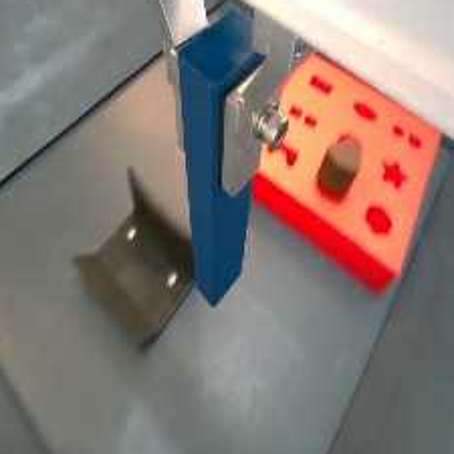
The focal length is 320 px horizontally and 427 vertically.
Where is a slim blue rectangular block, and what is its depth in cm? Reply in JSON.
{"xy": [222, 55], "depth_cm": 11.9}
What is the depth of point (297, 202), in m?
0.422
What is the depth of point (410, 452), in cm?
29.2
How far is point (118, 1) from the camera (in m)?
0.551
